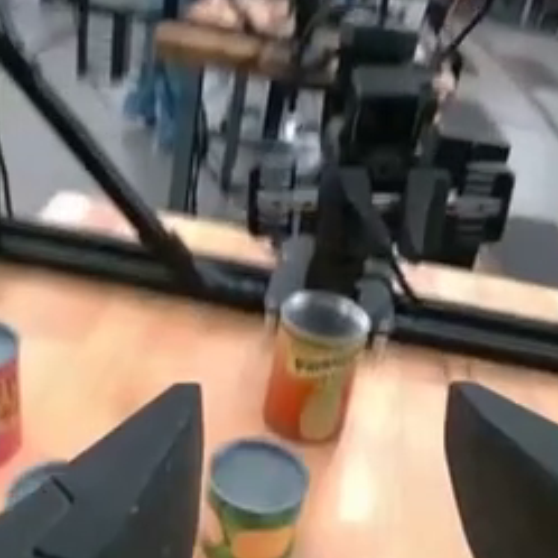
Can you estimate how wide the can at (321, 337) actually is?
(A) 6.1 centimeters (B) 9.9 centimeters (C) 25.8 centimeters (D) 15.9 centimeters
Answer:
(A) 6.1 centimeters
